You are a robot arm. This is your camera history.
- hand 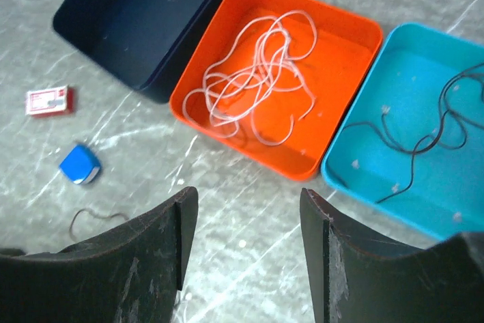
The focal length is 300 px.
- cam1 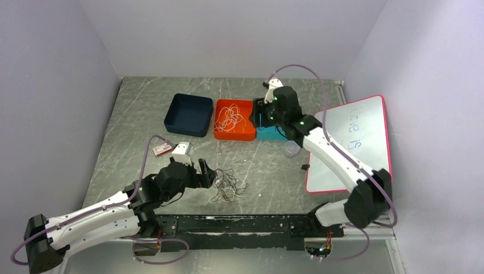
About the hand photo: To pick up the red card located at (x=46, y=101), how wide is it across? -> approx. 4.0 cm
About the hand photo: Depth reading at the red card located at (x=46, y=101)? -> approx. 43.0 cm
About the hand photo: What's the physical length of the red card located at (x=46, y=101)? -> approx. 7.5 cm
